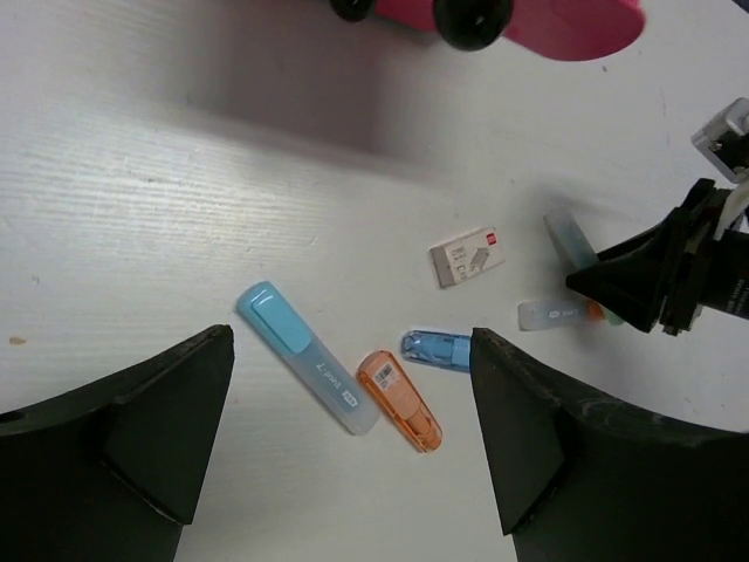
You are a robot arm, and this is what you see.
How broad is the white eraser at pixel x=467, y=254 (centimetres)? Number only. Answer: 3.1
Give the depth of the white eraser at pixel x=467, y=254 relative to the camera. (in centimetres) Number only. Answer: 33.8
